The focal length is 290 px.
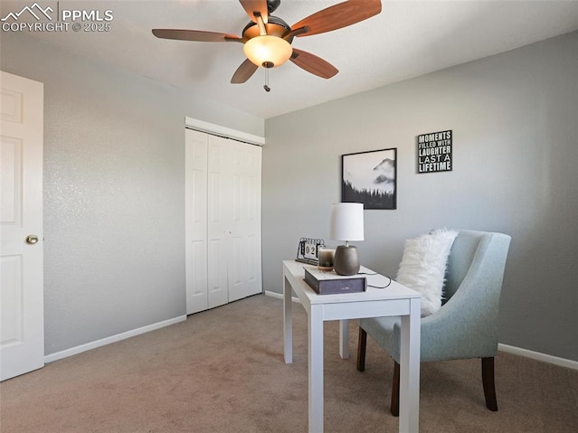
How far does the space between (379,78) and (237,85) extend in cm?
136

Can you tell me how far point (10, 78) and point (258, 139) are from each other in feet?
7.78

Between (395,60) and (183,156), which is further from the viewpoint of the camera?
(183,156)

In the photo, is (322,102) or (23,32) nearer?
(23,32)

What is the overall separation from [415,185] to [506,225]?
0.77m

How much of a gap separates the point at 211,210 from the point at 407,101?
2331mm

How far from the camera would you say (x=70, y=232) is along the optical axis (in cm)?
225

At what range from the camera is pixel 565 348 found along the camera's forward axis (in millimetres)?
2042

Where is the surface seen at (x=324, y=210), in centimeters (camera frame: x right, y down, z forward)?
(41, -7, 337)

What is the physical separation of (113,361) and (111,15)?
2380 mm

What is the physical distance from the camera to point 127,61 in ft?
7.89

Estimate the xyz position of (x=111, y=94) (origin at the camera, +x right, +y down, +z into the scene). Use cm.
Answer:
(-151, -104, 247)

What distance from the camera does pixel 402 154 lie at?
9.14ft

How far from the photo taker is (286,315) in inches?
85.4

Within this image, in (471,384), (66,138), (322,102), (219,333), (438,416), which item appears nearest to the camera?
(438,416)

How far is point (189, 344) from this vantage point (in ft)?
7.98

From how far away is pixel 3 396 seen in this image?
1.74 meters

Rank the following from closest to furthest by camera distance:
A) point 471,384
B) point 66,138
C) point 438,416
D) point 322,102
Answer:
point 438,416
point 471,384
point 66,138
point 322,102

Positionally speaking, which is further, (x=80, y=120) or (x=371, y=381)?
(x=80, y=120)

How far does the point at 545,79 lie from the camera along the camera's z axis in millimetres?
2107

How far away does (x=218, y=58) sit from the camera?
235 cm

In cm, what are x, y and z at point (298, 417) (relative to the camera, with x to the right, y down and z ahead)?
(5, 107, 155)

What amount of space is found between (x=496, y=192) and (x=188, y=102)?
297cm
